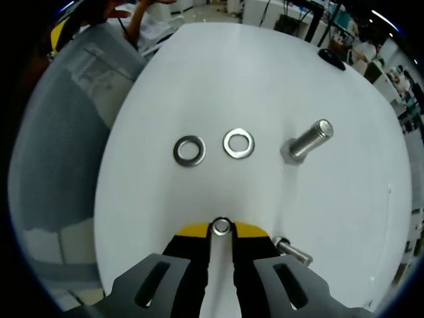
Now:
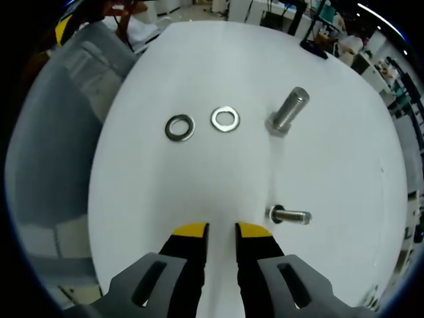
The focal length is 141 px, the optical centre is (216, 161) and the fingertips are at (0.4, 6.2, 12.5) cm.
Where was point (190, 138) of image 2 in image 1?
[200, 163]
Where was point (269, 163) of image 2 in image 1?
[280, 195]
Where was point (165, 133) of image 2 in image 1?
[173, 156]
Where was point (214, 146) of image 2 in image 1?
[226, 173]
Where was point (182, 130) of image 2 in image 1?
[192, 154]
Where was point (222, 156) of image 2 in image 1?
[233, 186]
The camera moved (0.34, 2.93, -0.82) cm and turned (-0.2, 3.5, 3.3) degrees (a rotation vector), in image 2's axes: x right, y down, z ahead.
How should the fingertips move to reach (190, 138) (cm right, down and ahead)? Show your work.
Same point in image 1: (200, 163)
Lens distortion: small
Corrected for the turn = (200, 163) rotated by (0.2, -3.5, -3.3) degrees = (191, 164)
Shift in y = 164 − 138 = 26 px
Pixels from centre = 164 − 161 = 3 px
Depth = (focal length × move down − pixels from centre × move ahead) ÷ shift = (141 × 2.93 − 3 × (-0.82)) ÷ 26 = (413.13 − (-2.46)) ÷ 26 = 415.59 ÷ 26 = 16.0 cm
Right of the camera ≈ -3.1 cm
Down from the camera ≈ -2.7 cm
Offset = (right, down, depth) − fingertips = (-3.1, -2.7, 16.0) − (0.4, 6.2, 12.5) = (-3.5, -8.9, 3.5) cm
Between the fingers? no
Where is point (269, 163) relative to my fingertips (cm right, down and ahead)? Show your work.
Same point in image 1: (280, 195)
Lens distortion: too large to triangulate
Depth ≈ 14.9 cm
Right of the camera ≈ 5.8 cm
Down from the camera ≈ 0.2 cm
Offset = (right, down, depth) − fingertips = (5.8, 0.2, 14.9) − (0.4, 6.2, 12.5) = (5.4, -6.0, 2.4) cm
Between the fingers? no
